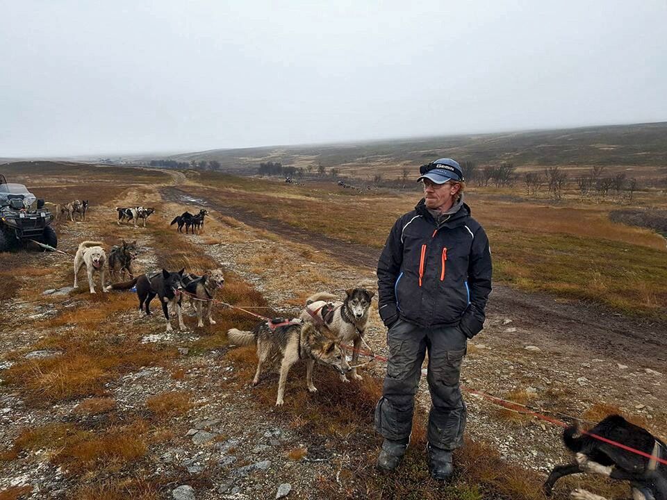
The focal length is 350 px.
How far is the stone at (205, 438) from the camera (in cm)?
521.5
